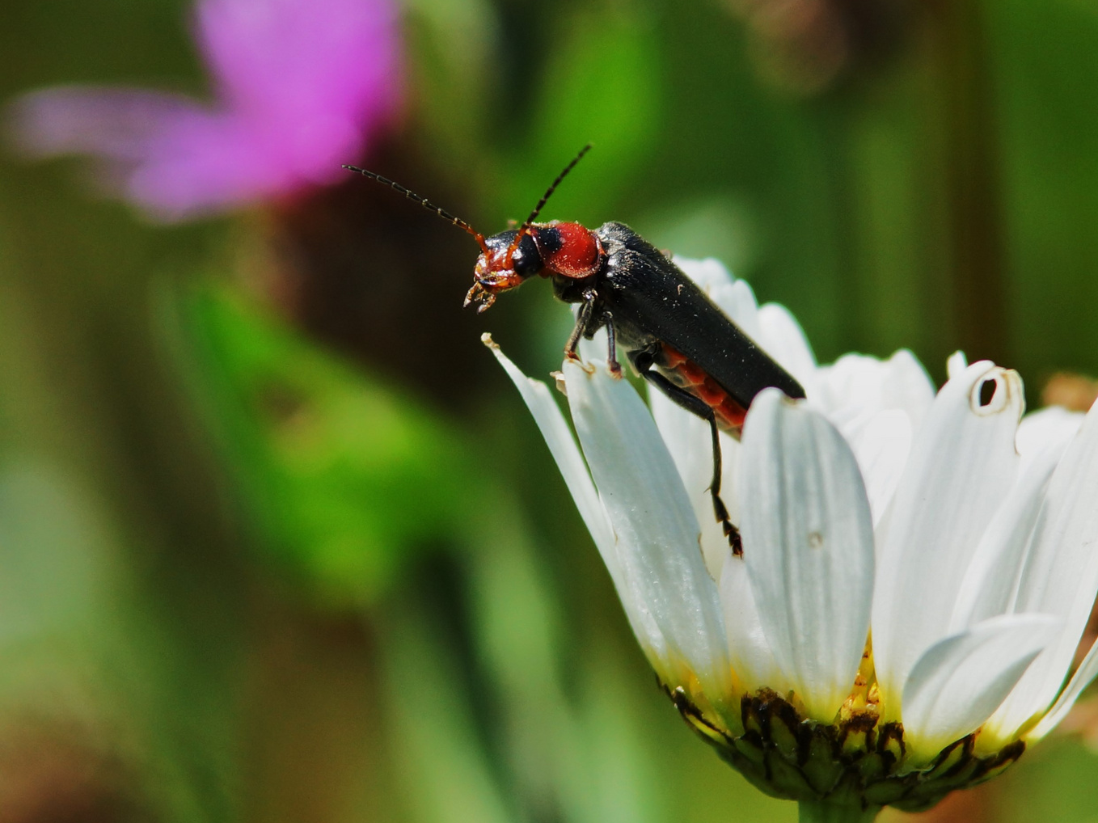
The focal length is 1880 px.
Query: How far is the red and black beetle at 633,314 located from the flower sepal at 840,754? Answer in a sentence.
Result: The direct distance between the red and black beetle at 633,314 and the flower sepal at 840,754 works out to 0.020 metres.
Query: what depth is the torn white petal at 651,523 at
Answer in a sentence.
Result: From the viewpoint of this photo, the torn white petal at 651,523 is 0.052 metres away.
